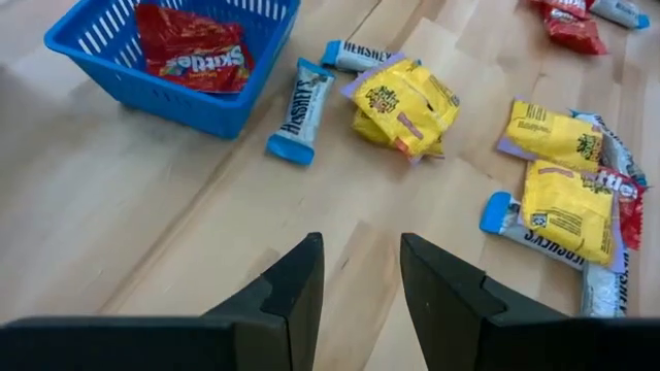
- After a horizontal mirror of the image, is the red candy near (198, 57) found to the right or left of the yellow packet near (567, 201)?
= right
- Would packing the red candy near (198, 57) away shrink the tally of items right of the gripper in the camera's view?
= no
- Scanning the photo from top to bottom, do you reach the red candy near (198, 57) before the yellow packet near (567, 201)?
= yes
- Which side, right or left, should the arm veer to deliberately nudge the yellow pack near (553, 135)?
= right
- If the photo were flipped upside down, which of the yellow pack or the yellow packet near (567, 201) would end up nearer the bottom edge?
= the yellow pack
